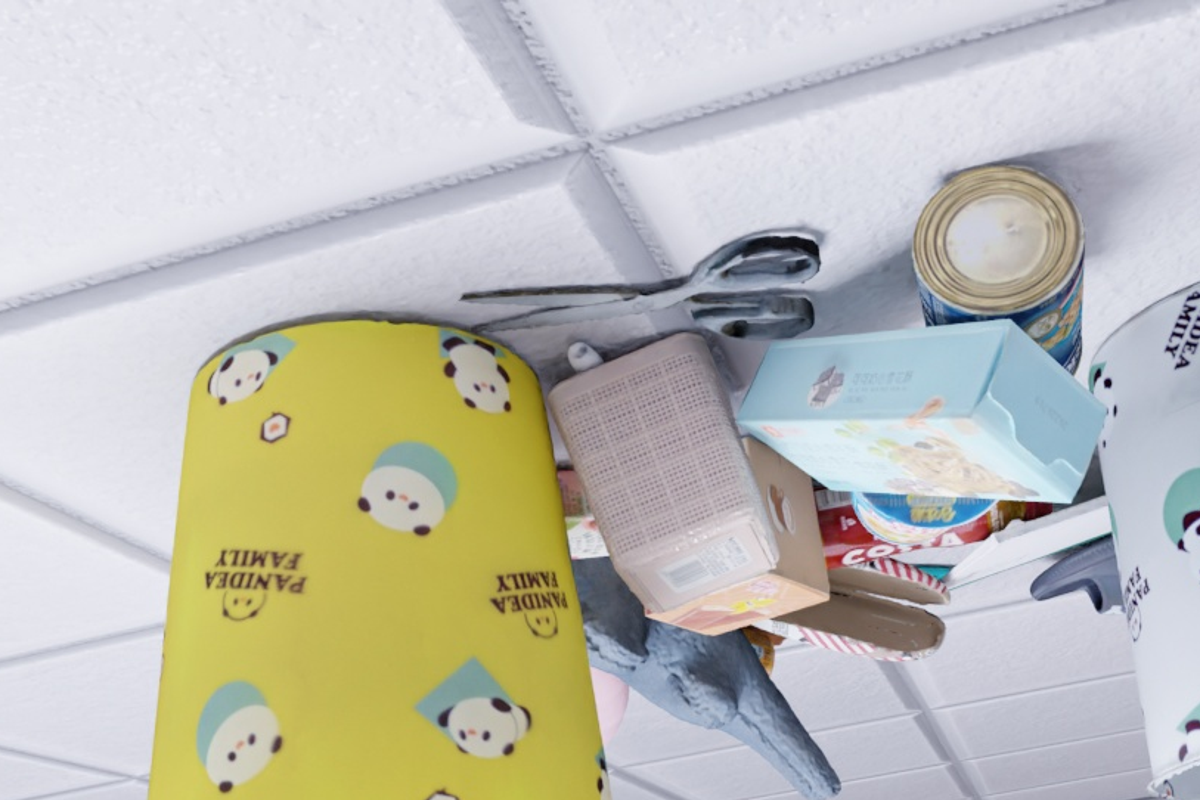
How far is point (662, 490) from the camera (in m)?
0.67
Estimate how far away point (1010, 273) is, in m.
0.59
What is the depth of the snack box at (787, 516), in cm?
86.2
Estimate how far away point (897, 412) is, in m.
0.61
